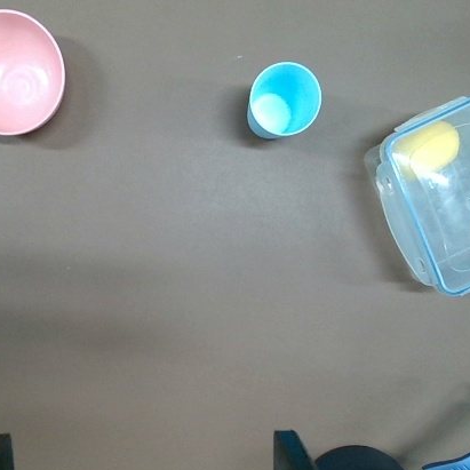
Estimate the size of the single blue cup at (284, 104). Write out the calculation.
Physical size ≈ 8.8 cm
Endpoints: (284, 62), (284, 137)
Size in the image = 137 - 62 = 75 px
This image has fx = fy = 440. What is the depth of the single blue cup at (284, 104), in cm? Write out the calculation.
Distance = focal length × physical size / size in the image = 440 × 8.8 / 75 = 51.6 cm
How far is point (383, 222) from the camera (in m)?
0.57
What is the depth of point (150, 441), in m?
0.61
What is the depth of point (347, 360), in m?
0.59
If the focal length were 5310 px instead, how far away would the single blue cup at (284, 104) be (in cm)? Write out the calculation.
Distance = focal length × physical size / size in the image = 5310 × 8.8 / 75 = 623.0 cm
